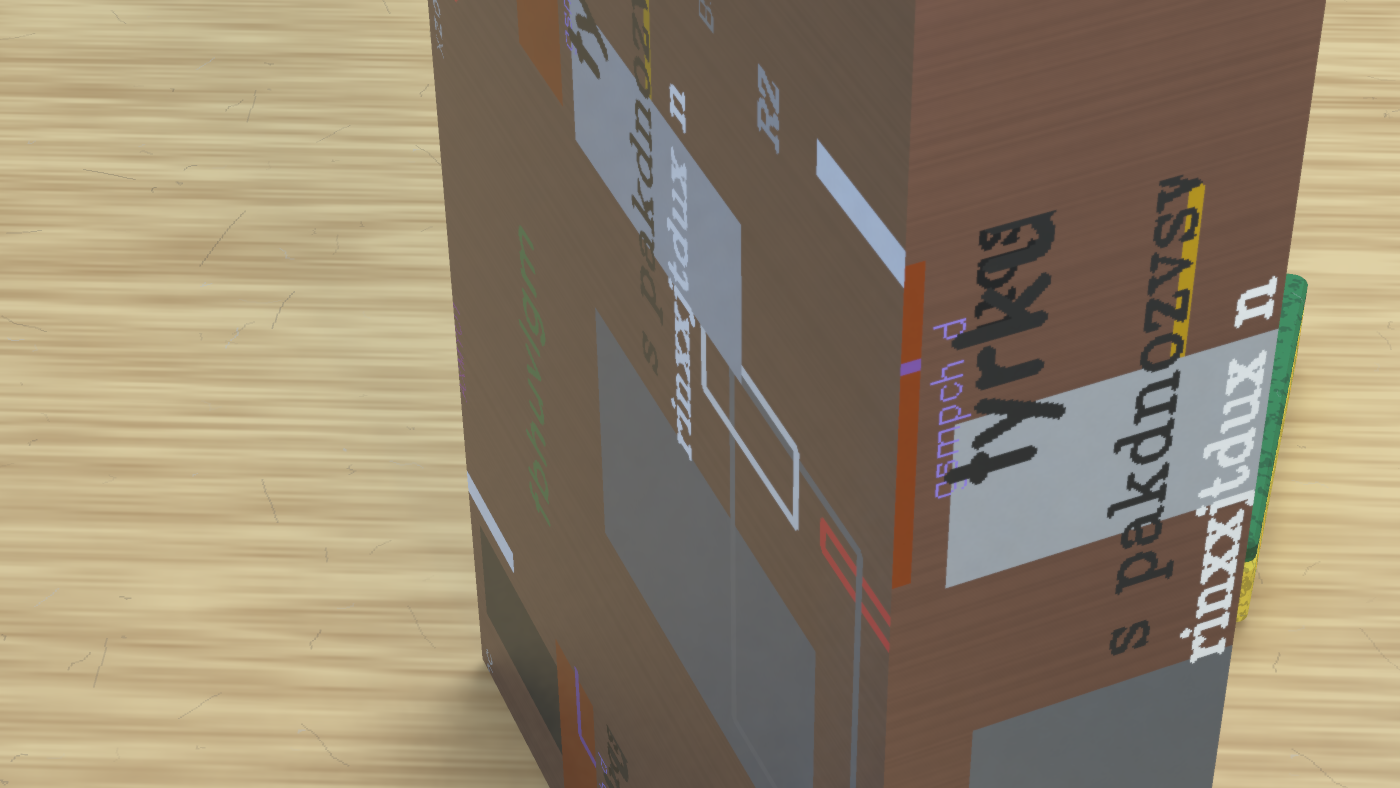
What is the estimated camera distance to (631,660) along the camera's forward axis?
539 mm

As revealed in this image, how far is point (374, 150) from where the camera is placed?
804 mm

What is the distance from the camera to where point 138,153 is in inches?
31.65

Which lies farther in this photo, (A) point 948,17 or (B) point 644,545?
(B) point 644,545

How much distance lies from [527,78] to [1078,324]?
14.6 centimetres

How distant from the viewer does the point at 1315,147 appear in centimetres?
80.0

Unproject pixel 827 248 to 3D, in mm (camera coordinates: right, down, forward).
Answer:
(16, -19, 389)

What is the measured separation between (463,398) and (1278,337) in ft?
0.668

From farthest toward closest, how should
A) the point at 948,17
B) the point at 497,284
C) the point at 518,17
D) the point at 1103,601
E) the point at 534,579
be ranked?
the point at 534,579, the point at 497,284, the point at 518,17, the point at 1103,601, the point at 948,17

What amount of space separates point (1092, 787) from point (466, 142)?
0.178 meters

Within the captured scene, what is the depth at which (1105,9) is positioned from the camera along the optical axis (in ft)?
1.160

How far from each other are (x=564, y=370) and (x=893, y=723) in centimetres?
13.1

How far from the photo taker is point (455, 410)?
723mm

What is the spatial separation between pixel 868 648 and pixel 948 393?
4.9 centimetres

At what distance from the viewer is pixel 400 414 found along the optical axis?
723 mm

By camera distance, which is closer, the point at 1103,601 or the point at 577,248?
the point at 1103,601

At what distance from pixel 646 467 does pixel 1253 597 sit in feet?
0.728

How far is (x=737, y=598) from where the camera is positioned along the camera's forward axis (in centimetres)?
46.8

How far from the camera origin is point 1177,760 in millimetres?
451

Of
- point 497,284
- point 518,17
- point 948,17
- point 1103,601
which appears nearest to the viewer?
point 948,17

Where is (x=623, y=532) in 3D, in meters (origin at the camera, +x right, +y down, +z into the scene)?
(-0.013, 0.024, 0.521)

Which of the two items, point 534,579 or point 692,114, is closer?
point 692,114

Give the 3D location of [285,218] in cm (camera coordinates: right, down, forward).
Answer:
(-10.7, -4.5, 78.2)
